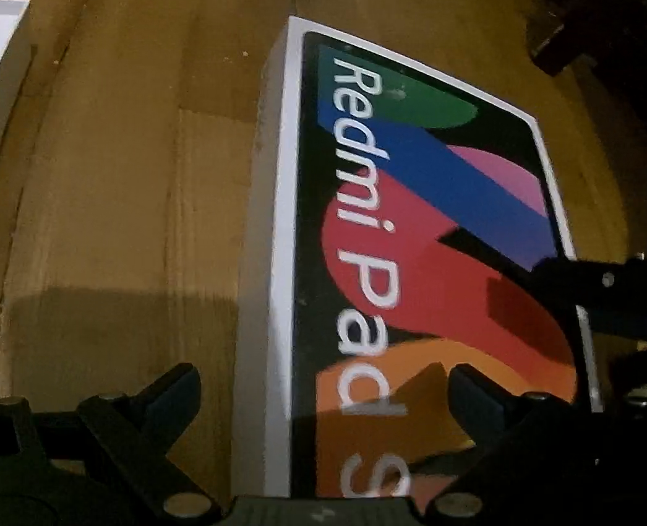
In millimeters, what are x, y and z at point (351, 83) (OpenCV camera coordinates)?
(12, -80, 196)

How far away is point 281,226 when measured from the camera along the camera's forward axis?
0.155 m

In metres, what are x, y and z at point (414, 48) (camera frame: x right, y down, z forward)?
(0.066, -0.156, 0.305)

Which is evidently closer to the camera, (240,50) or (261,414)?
(261,414)

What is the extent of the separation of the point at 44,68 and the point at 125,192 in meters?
0.086

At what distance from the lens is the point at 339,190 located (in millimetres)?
169

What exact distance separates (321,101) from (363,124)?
20 mm

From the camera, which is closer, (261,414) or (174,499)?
(174,499)

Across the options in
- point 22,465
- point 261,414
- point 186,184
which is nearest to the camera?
point 22,465

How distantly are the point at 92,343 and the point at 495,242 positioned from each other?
0.167m

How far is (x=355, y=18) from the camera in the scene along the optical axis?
0.957 ft

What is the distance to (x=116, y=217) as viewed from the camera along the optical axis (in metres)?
0.169

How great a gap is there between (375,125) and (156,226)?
0.100 metres

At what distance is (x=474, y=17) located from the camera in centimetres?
38.1

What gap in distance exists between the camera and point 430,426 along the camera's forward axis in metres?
0.143

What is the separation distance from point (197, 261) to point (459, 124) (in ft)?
0.464

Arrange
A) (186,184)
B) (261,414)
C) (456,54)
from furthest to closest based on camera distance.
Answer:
(456,54) > (186,184) > (261,414)

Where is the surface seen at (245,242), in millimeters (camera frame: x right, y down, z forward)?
(-31, -8, 184)

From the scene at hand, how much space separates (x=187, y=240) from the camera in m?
0.178

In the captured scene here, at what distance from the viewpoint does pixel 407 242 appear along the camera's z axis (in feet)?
0.563

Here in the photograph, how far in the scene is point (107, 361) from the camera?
147 millimetres

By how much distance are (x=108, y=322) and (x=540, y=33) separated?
1.755 feet

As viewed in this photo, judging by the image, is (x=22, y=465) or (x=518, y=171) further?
(x=518, y=171)
